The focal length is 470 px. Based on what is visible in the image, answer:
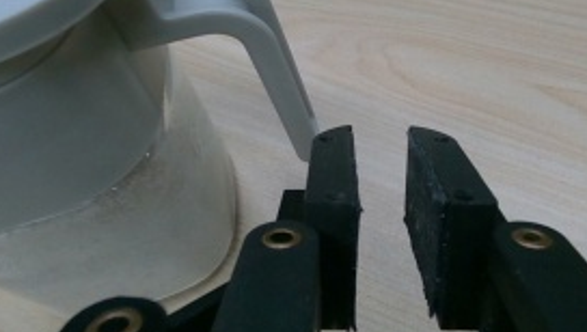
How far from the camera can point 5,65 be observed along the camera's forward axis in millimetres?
84

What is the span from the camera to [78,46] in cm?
9.3

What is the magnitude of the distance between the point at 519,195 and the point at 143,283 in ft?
0.420

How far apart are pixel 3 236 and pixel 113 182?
25 mm

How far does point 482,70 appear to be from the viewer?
196mm

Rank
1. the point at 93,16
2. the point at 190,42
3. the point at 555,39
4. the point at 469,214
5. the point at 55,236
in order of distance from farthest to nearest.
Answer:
1. the point at 190,42
2. the point at 555,39
3. the point at 55,236
4. the point at 93,16
5. the point at 469,214

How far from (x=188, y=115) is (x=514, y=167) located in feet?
0.385

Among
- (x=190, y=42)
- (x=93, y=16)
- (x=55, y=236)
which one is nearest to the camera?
(x=93, y=16)

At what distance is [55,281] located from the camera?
135 millimetres

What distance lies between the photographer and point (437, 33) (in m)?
0.213

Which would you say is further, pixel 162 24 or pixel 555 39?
pixel 555 39

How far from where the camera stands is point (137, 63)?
110 mm

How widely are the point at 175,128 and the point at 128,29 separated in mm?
34

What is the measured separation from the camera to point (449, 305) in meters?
0.078

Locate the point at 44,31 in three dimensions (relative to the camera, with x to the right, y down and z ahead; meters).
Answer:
(-0.041, -0.022, 0.080)

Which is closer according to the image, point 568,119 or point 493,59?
point 568,119

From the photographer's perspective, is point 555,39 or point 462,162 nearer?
point 462,162

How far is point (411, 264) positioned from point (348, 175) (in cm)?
8.6

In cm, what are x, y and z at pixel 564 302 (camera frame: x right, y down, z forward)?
(3.3, 1.7, 5.5)

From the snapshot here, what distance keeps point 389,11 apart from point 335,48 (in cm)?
3.6

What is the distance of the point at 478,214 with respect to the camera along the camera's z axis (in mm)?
72

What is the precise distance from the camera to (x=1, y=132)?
91 mm

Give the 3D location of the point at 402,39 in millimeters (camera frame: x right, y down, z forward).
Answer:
(52, -60, 215)
